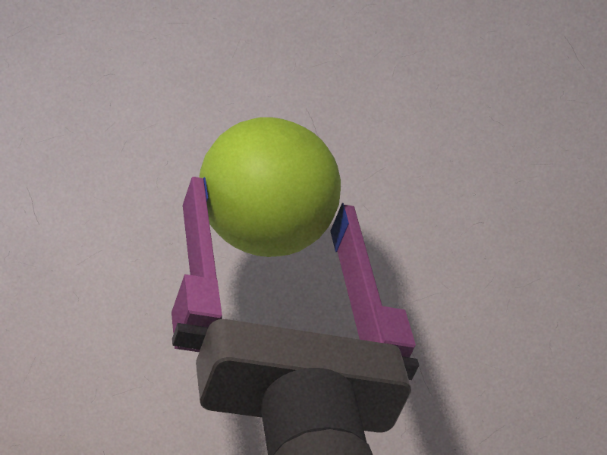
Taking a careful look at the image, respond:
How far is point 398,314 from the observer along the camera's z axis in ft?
2.205

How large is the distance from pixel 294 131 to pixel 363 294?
0.338ft

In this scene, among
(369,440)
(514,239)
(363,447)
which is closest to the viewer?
(363,447)

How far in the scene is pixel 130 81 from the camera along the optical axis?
36.46 inches

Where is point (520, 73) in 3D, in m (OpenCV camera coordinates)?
(0.154, -0.110, 0.933)

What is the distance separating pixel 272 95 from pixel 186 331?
33.4cm

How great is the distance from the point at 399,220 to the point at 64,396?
24.6cm

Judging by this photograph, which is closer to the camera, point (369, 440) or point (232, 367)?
point (232, 367)

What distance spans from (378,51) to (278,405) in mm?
411

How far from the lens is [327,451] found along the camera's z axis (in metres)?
0.560

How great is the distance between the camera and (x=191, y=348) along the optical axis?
2.058 ft

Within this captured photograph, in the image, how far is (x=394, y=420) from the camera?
63.6cm

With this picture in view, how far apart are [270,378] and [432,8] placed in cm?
43.8

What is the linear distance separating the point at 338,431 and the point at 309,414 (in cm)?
1.7

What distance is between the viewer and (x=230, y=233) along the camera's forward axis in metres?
0.721

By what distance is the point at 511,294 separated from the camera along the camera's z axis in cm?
84.1

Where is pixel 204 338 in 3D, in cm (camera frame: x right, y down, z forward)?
(-4.7, 5.3, 62.2)

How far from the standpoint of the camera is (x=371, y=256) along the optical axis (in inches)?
33.66

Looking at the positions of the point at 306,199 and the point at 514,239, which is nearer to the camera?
the point at 306,199

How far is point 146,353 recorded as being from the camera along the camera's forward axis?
81.8 cm

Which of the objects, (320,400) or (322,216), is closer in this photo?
(320,400)

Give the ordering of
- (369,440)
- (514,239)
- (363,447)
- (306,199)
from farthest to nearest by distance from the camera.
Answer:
(514,239)
(369,440)
(306,199)
(363,447)

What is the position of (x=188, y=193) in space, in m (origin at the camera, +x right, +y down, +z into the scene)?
(-0.063, -0.018, 0.717)
